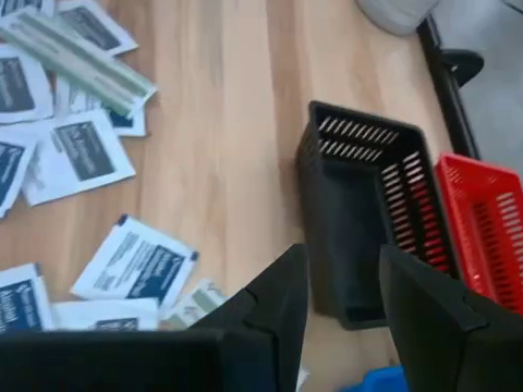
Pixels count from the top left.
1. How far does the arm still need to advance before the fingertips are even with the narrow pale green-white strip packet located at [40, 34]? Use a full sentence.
Projected onto the approach axis, the distance from the fingertips to the narrow pale green-white strip packet located at [40, 34] comes to 14.9 centimetres.
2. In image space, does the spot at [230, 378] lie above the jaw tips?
No.
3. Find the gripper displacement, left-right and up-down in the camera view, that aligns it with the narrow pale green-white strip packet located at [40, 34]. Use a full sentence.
In its own frame, the gripper should go toward the narrow pale green-white strip packet located at [40, 34] by 18.3 centimetres to the left and 7.4 centimetres up.
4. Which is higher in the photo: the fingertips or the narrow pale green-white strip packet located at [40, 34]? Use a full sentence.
The narrow pale green-white strip packet located at [40, 34] is higher in the photo.
